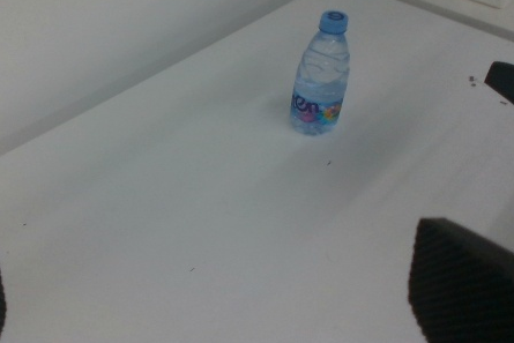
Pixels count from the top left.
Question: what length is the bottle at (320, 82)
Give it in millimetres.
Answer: 166 millimetres

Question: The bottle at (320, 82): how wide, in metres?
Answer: 0.060 metres

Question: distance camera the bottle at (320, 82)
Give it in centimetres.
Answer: 64.3 centimetres

